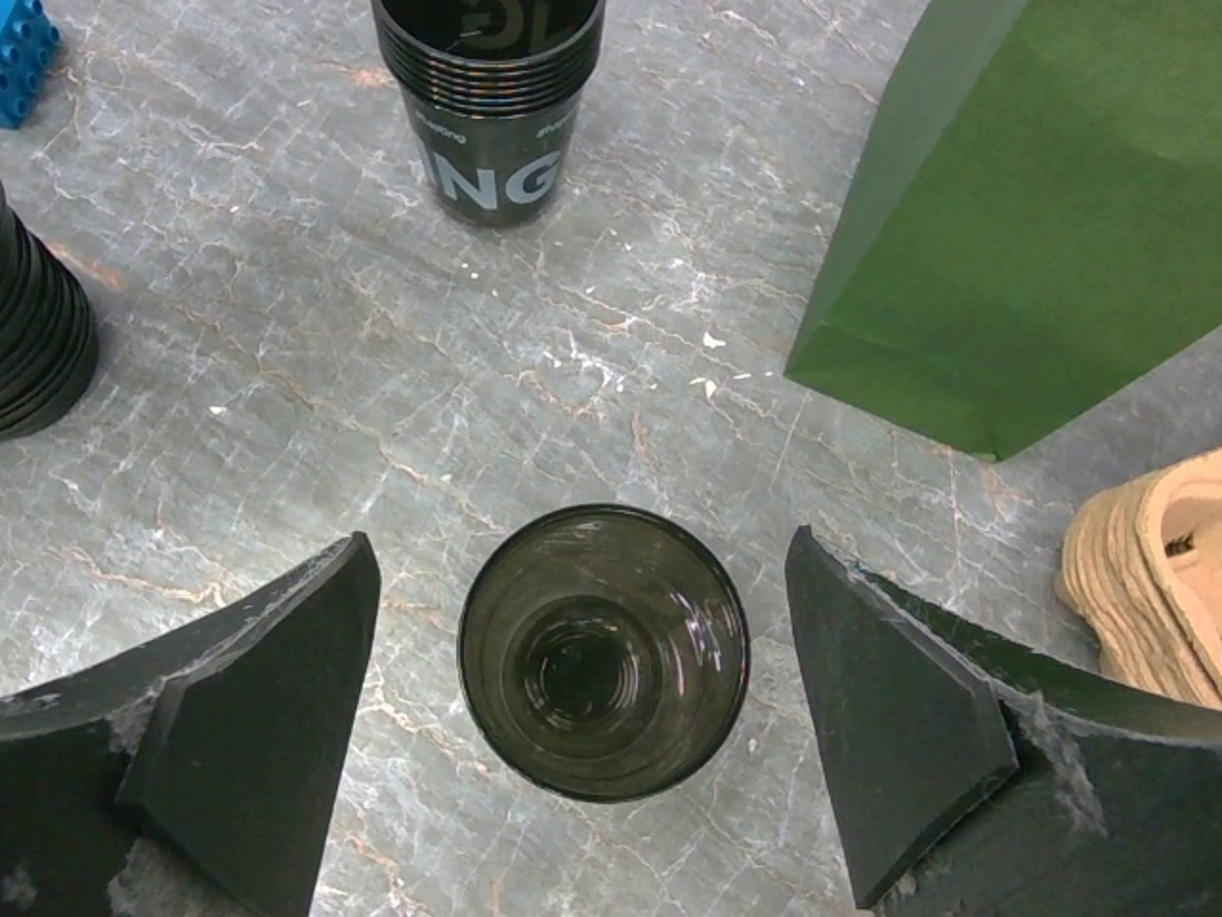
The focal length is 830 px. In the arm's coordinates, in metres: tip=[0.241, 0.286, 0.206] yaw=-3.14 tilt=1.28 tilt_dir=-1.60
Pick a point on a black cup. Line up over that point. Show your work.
Black cup: at (602, 629)
Where the gripper would land: (538, 687)
Offset right in the picture ≈ 0.026 m
Offset up in the picture ≈ 0.023 m
Picture right, in the arm's axes = (cos(yaw), sin(yaw)) = (cos(-3.14), sin(-3.14)) = (-1.000, -0.002)
Picture up, in the arm's axes = (-sin(yaw), cos(yaw)) = (0.002, -1.000)
Move = offset right × picture right + offset up × picture up = 0.026 × (-1.000, -0.002) + 0.023 × (0.002, -1.000) = (-0.026, -0.023) m
New position = tip + move = (0.241, 0.286) + (-0.026, -0.023) = (0.215, 0.263) m
Distance to move = √((-0.026)² + (-0.023)²) = 0.035 m
Lined up to begin with (within 0.02 m)? 0.035 ≥ 0.02, so no
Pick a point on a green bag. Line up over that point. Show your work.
Green bag: at (1137, 151)
Where the gripper would land: (538, 687)
Offset right in the picture ≈ 0.153 m
Offset up in the picture ≈ 0.122 m
Picture right, in the arm's axes = (cos(yaw), sin(yaw)) = (cos(-3.14), sin(-3.14)) = (-1.000, -0.002)
Picture up, in the arm's axes = (-sin(yaw), cos(yaw)) = (0.002, -1.000)
Move = offset right × picture right + offset up × picture up = 0.153 × (-1.000, -0.002) + 0.122 × (0.002, -1.000) = (-0.153, -0.122) m
New position = tip + move = (0.241, 0.286) + (-0.153, -0.122) = (0.088, 0.164) m
Distance to move = √((-0.153)² + (-0.122)²) = 0.196 m
Lined up to begin with (within 0.02 m)? 0.196 ≥ 0.02, so no
